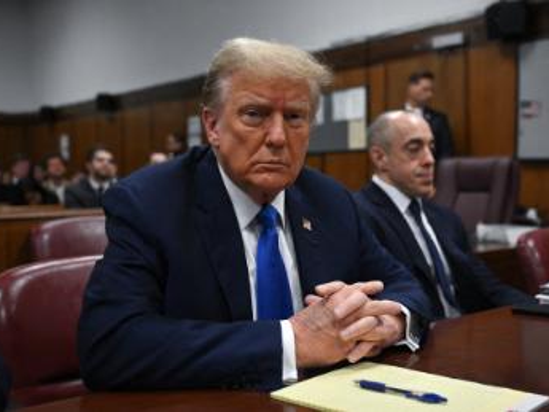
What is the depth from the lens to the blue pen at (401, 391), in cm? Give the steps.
Edge pixels: (355, 383), (447, 401)
Real size across the line of sight ≈ 14.2 cm
Size in pixels = sqrt((447 - 355)^2 + (401 - 383)^2) = 94 px
Focal length ≈ 710 px
Depth = focal length * real size / size in pixels = 710 * 14.2 / 94 = 107.3 cm
